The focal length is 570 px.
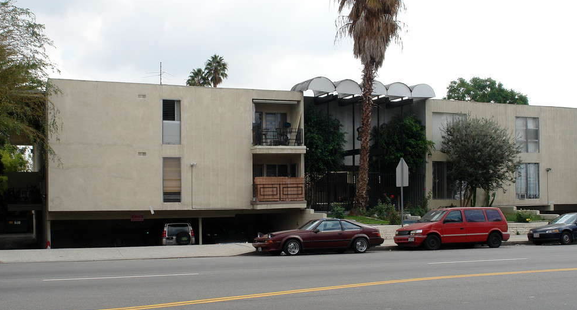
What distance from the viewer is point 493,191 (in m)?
32.0

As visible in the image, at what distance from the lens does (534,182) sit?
3354 centimetres

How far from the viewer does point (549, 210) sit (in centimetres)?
3394

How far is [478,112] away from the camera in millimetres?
32257

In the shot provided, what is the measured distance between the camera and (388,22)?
26.6 metres

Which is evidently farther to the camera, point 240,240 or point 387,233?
point 240,240

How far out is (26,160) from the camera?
66871 mm

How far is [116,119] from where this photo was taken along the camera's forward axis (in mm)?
24737

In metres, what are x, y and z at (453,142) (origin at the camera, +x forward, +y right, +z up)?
(30.09, 8.58, 0.64)

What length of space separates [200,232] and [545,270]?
654 inches

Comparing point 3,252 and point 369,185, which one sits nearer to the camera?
point 3,252

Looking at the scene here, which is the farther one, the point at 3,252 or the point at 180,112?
the point at 180,112

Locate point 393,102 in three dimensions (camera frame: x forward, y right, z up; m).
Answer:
(31.44, 5.73, 2.89)

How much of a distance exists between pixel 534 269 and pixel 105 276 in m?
9.88

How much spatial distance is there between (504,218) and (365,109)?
8.39 metres

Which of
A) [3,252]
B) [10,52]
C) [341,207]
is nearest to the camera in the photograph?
[3,252]

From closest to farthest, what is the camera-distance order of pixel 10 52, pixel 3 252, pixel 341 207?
1. pixel 3 252
2. pixel 10 52
3. pixel 341 207

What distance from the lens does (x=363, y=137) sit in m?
27.1

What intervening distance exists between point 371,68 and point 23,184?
21781 millimetres

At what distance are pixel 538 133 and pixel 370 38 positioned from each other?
13596 millimetres

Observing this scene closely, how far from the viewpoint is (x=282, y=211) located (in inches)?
1125

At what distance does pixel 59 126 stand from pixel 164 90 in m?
4.71

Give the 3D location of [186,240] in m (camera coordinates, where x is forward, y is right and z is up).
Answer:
(24.67, -4.39, -3.66)
